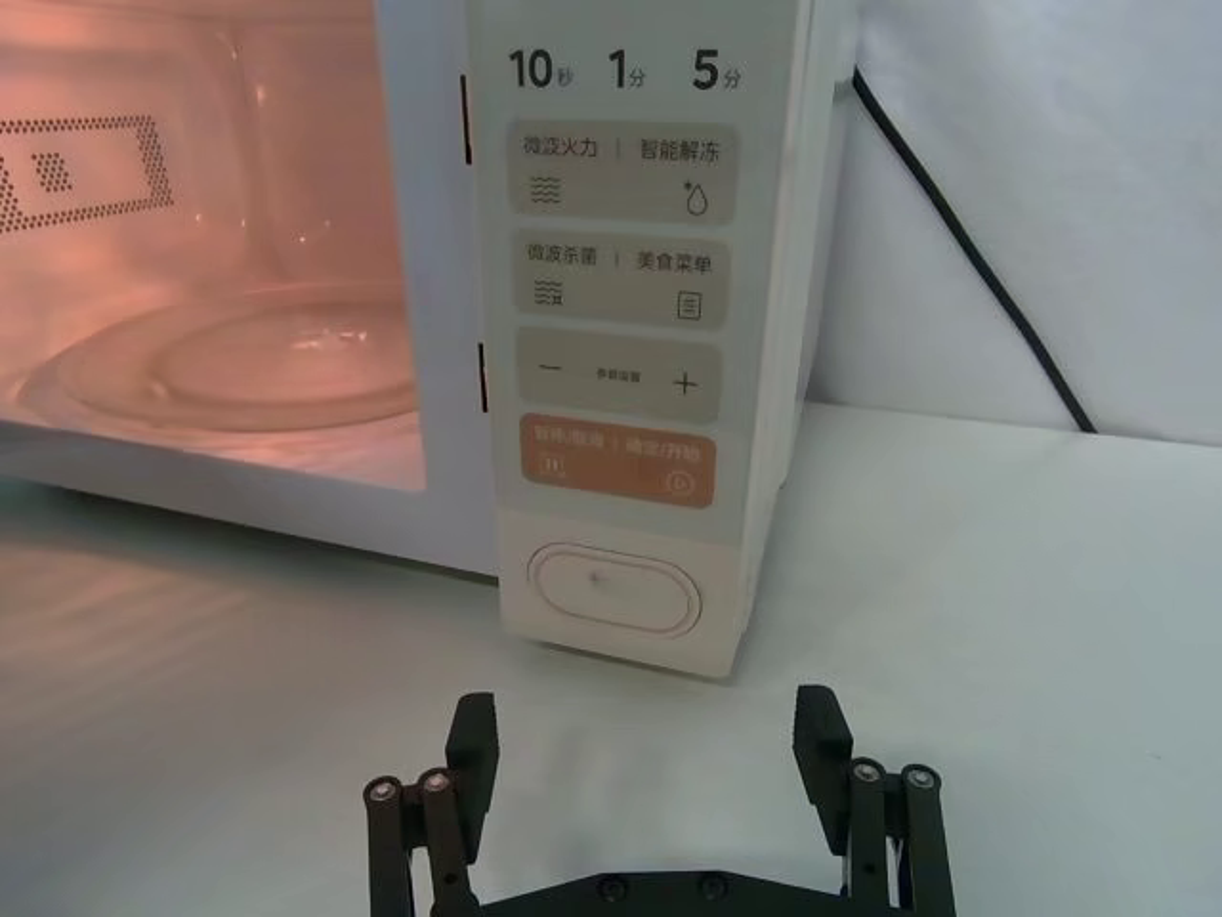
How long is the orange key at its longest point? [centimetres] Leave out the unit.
6
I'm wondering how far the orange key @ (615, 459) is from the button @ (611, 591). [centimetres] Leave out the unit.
5
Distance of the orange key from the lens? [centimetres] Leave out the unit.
22
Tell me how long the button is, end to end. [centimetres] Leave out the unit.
6
